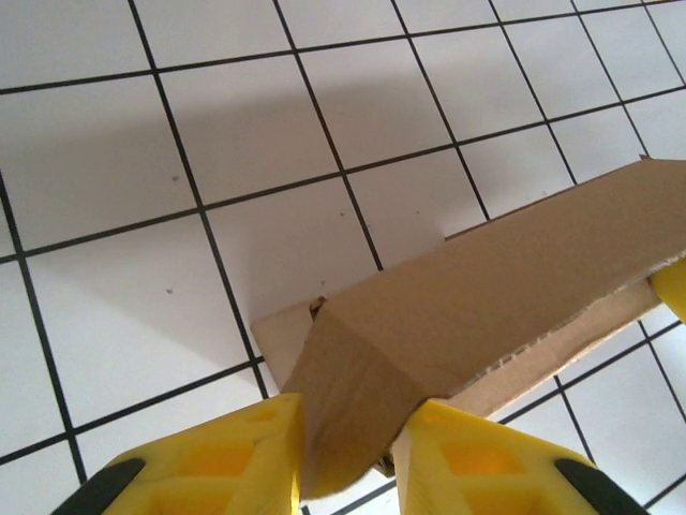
- distance from camera to the surface at 241,453: 70 mm.
- measured depth of the surface at 374,495: 255 mm.
- camera depth of the surface at 519,405: 296 mm.
- depth of the surface at 509,109: 359 mm.
